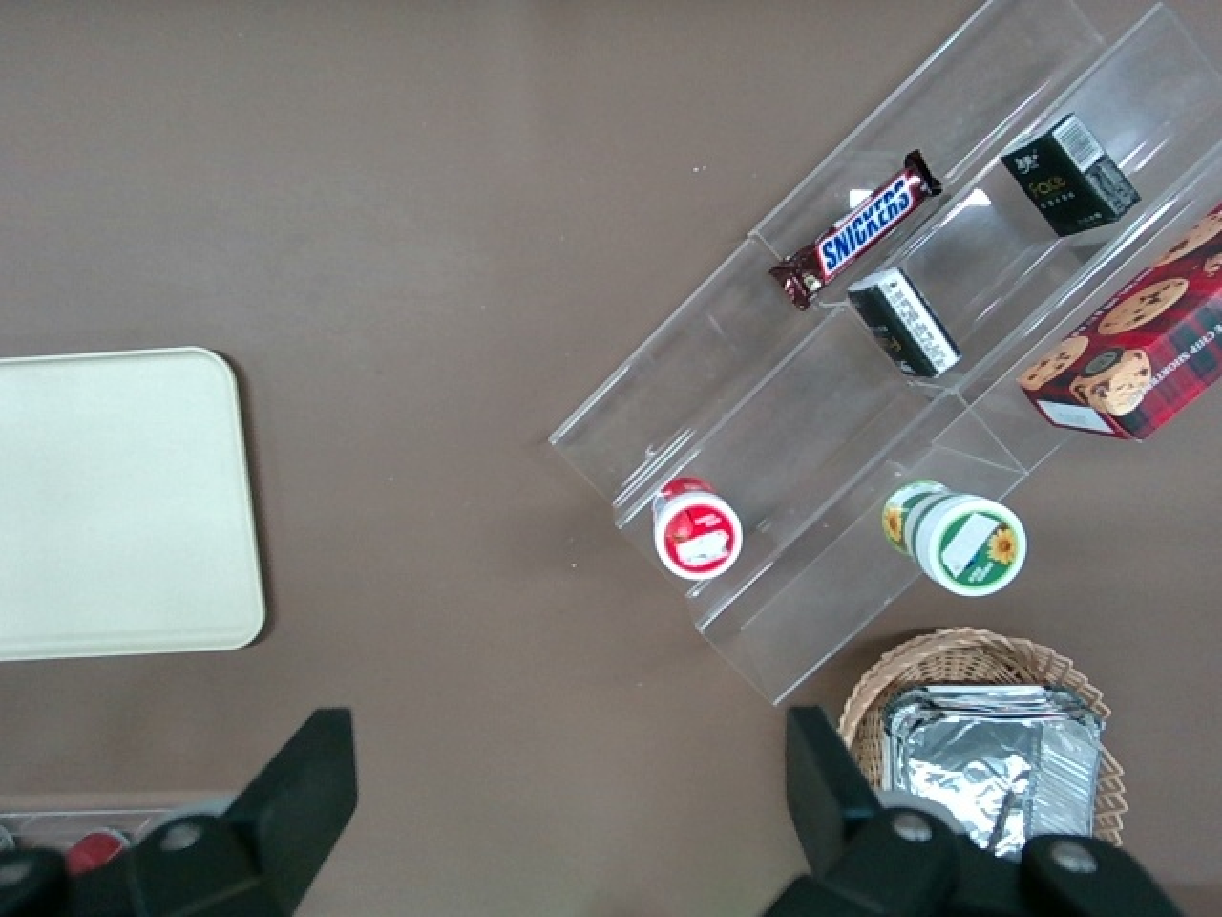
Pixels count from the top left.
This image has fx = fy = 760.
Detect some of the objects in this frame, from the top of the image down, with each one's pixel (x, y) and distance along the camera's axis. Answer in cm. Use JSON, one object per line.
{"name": "chocolate bar", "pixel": [810, 270], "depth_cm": 50.7}
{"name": "chocolate bar", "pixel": [892, 308], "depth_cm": 42.9}
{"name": "clear plastic organizer", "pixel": [800, 423], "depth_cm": 62.2}
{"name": "white red-labeled container", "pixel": [697, 535], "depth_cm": 43.0}
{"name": "white yellow-labeled container", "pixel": [970, 545], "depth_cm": 39.0}
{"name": "wicker basket", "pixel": [948, 656], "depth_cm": 63.5}

